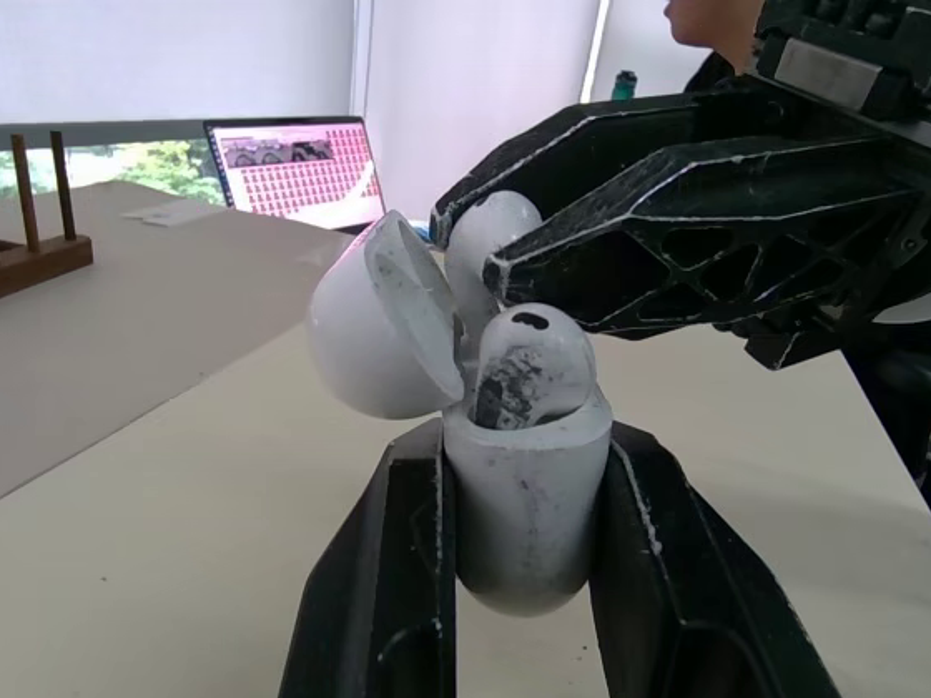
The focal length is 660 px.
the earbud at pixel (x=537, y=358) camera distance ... 7cm
